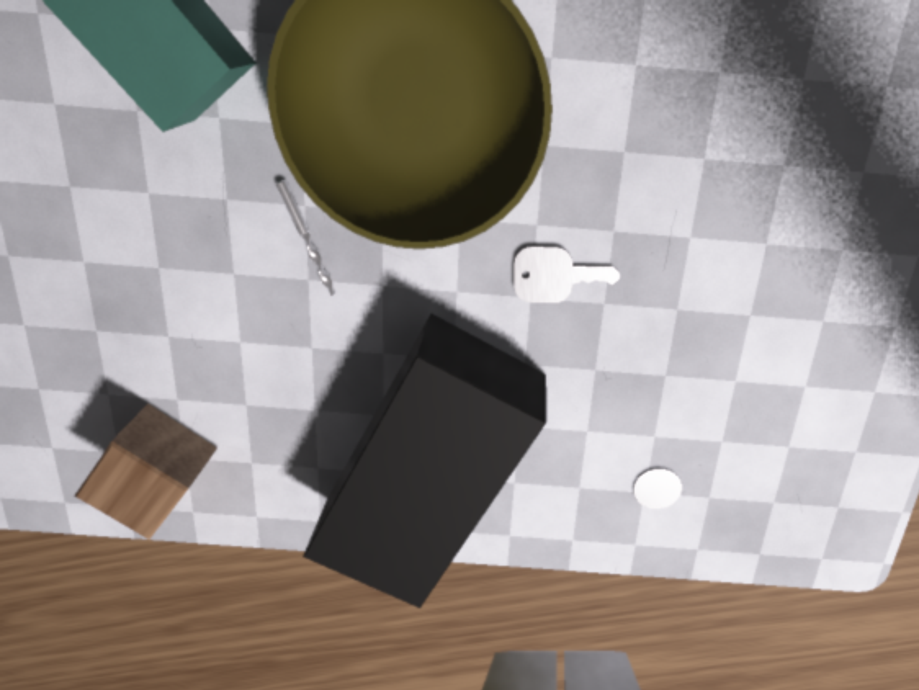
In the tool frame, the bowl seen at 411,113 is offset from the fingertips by 6.0 cm to the left, 4.0 cm up and 27.0 cm forward.
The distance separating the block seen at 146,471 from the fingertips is 32.6 cm.
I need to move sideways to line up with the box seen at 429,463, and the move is 5.4 cm to the left.
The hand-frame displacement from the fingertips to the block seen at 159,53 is 14.9 cm to the left, 6.4 cm up and 24.0 cm forward.
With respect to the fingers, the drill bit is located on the left.
